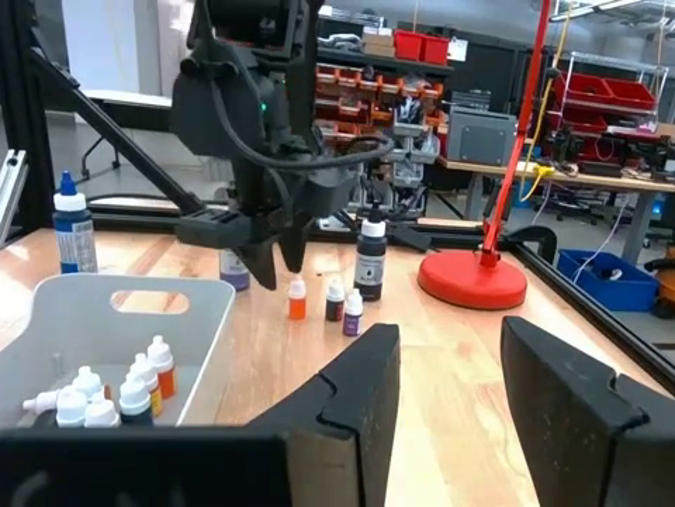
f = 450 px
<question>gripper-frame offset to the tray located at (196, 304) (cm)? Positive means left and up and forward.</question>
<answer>(18.5, -11.1, 23.8)</answer>
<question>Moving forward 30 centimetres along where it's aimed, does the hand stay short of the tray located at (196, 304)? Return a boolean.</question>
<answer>False</answer>
